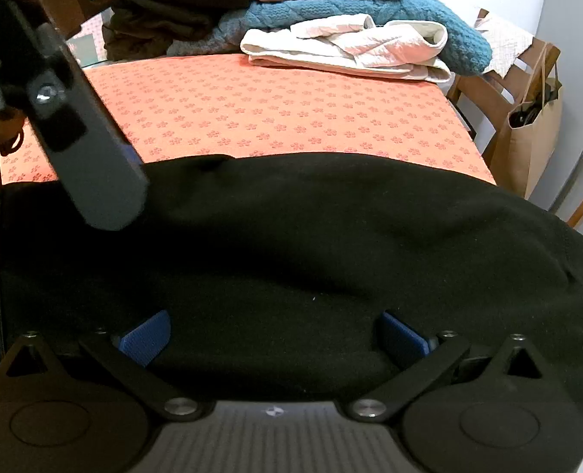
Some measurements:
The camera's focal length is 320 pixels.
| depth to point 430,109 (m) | 0.336 |
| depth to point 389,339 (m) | 0.118 |
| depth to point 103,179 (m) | 0.067 |
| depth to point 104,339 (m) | 0.079 |
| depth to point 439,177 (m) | 0.152 |
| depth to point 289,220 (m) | 0.139 |
